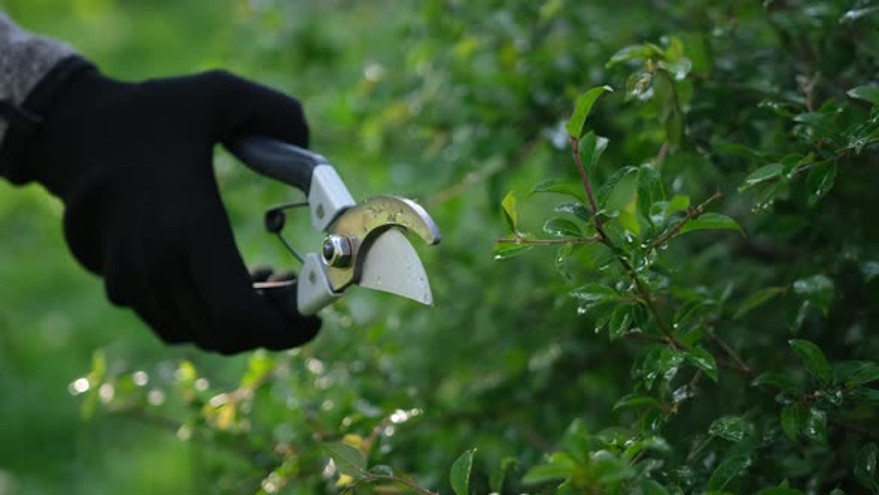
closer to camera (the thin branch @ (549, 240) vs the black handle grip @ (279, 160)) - The thin branch
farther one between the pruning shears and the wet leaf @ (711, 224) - The pruning shears
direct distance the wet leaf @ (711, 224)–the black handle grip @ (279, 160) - 10 inches
